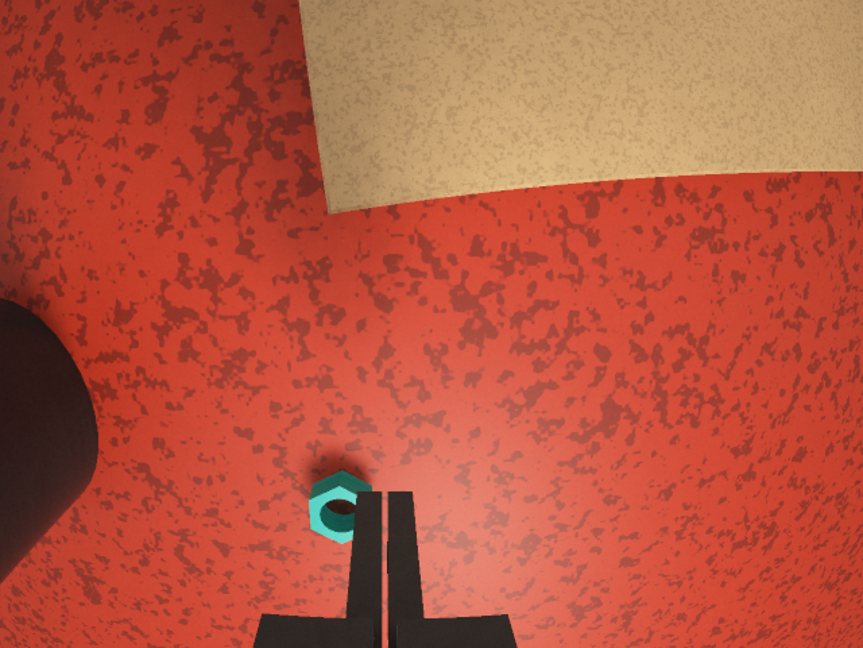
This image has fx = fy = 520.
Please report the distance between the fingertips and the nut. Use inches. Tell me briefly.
I'd put it at 2.4 in.
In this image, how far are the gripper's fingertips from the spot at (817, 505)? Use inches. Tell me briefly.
About 8.2 in.
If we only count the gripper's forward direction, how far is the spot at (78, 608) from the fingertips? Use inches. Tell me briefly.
Approximately 2.2 in.
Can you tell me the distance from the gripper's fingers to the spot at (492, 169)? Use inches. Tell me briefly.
3.0 in from the fingertips.
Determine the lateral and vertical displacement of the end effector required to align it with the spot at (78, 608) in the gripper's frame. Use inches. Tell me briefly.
Correction is 5.5 in to the left and 3.8 in down.
